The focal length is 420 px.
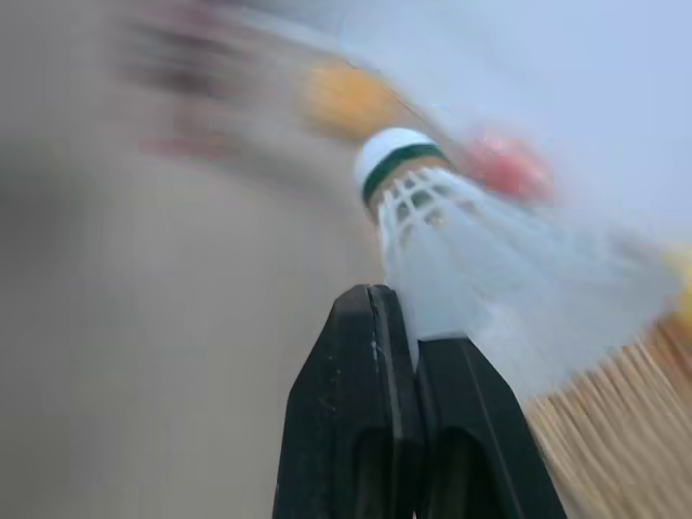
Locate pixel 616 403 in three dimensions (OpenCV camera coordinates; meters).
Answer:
(0.149, 0.078, 0.232)

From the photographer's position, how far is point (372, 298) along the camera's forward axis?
74 mm

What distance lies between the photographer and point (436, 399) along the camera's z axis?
6.0 cm

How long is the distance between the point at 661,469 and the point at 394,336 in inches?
9.32

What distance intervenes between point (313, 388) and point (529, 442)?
31 millimetres

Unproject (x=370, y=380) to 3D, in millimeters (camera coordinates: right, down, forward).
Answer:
(3, 17, 61)

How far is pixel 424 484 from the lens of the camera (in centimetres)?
6.0

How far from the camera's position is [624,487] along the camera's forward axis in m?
0.229

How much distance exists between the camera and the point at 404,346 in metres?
0.067

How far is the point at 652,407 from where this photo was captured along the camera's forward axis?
222 millimetres

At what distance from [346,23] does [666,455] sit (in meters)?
0.839

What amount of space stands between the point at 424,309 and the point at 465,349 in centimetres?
1.2

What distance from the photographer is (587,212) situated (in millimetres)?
483

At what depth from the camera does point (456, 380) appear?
63 mm

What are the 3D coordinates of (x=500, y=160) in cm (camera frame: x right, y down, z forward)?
(18.7, -12.5, 52.0)

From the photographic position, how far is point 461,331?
0.072 metres
